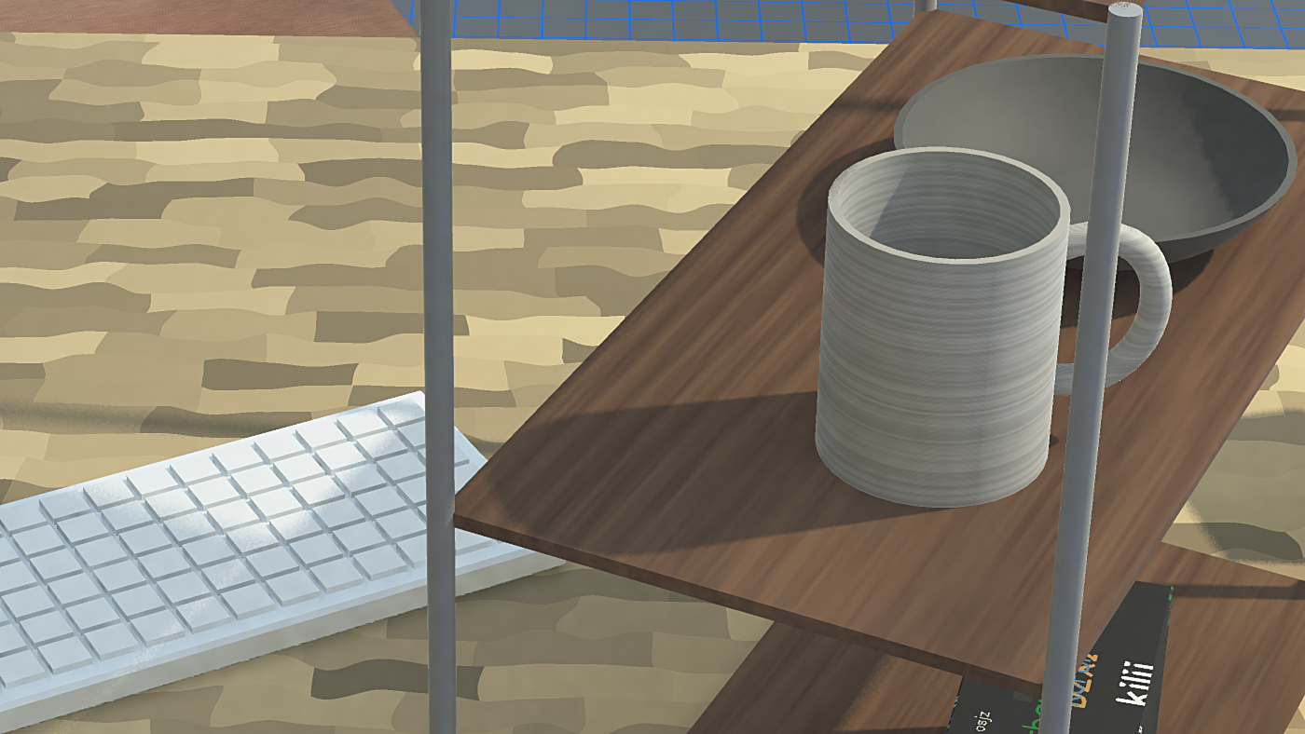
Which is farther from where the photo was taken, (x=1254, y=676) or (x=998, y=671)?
(x=1254, y=676)

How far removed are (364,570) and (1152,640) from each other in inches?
12.80

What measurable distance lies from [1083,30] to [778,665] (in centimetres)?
269.5

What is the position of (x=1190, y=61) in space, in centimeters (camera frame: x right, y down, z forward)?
(27.7, -15.7, 187.2)

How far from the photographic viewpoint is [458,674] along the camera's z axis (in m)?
1.41

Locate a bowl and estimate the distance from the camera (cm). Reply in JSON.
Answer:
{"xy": [1176, 146], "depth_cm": 129.8}

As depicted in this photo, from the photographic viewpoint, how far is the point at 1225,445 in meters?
1.56

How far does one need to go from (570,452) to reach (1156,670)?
0.27m

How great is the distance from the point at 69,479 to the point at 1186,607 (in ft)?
1.52

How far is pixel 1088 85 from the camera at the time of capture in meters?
1.31

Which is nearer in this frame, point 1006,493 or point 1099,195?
point 1099,195

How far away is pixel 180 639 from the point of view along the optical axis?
1.40 meters

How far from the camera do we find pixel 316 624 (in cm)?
141.9

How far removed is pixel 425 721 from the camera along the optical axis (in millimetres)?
1382

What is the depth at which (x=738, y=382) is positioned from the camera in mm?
1177

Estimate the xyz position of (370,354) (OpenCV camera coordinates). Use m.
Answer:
(-0.125, -0.006, 1.608)

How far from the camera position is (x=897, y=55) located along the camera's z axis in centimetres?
138.1

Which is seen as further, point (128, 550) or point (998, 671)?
point (128, 550)
